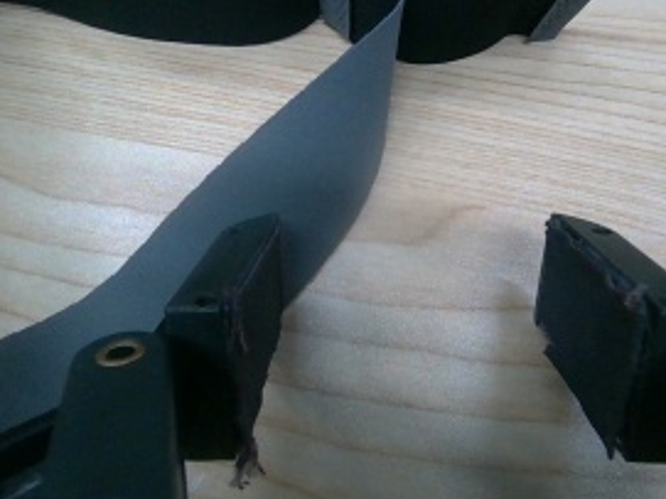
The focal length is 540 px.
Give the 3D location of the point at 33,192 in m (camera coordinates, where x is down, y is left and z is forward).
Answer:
(-0.013, 0.070, 0.128)

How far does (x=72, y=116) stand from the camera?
13.9cm

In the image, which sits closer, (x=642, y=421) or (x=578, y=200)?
(x=642, y=421)

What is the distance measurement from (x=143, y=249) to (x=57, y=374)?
3.3 centimetres

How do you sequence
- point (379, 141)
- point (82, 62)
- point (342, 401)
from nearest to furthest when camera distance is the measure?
point (342, 401) → point (379, 141) → point (82, 62)

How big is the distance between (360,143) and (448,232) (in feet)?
0.091

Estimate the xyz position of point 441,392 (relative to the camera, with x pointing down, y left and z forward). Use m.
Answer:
(0.027, -0.021, 0.102)

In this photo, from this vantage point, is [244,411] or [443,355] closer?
[244,411]

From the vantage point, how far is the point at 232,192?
100 mm

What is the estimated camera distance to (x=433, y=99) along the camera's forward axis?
137 millimetres

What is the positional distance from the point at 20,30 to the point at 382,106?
114mm

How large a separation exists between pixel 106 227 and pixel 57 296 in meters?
0.018

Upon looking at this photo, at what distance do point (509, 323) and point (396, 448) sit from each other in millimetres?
34

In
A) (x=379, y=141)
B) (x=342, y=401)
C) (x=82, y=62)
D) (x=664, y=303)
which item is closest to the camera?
(x=664, y=303)

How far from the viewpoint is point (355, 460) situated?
97 millimetres

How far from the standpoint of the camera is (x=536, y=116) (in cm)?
13.3

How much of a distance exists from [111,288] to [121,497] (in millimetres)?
66

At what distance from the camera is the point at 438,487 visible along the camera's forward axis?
94 mm

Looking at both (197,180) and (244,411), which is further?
(197,180)

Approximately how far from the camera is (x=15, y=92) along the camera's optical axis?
0.473ft

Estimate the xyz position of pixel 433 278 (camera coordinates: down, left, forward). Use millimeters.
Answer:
(6, -22, 113)

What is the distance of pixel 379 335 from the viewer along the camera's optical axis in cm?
10.8

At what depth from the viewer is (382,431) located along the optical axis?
9.9 centimetres
